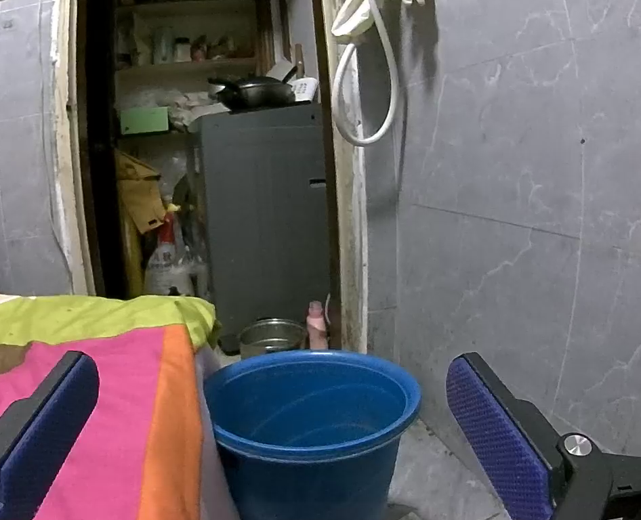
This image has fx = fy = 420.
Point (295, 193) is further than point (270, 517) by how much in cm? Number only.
100.0

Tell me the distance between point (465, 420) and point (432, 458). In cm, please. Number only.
92.8

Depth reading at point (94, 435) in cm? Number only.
26.1

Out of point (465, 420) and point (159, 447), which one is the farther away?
point (159, 447)

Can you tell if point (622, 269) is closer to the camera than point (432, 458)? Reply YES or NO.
YES

